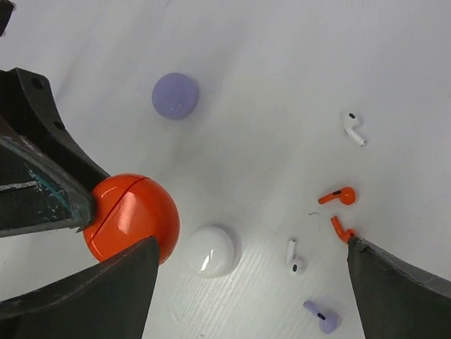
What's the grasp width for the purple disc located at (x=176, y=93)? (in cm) Approximately 5.0 cm
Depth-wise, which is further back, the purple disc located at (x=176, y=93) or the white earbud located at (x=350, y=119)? The purple disc
